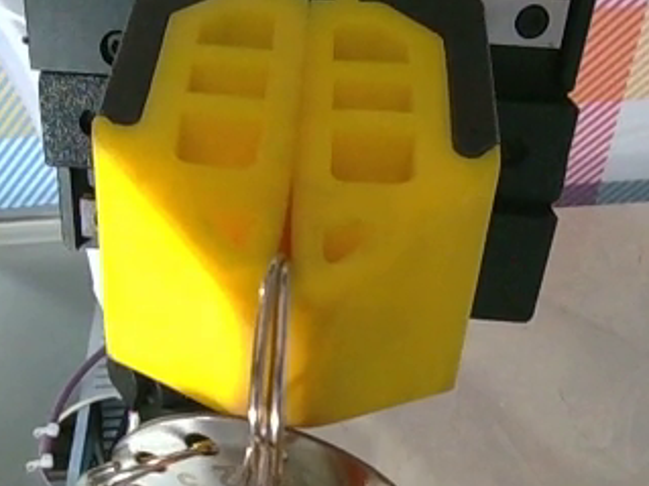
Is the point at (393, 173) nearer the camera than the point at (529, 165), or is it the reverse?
the point at (393, 173)
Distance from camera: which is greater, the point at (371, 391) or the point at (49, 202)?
the point at (49, 202)
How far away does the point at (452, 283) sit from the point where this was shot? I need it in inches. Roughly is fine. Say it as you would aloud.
four inches
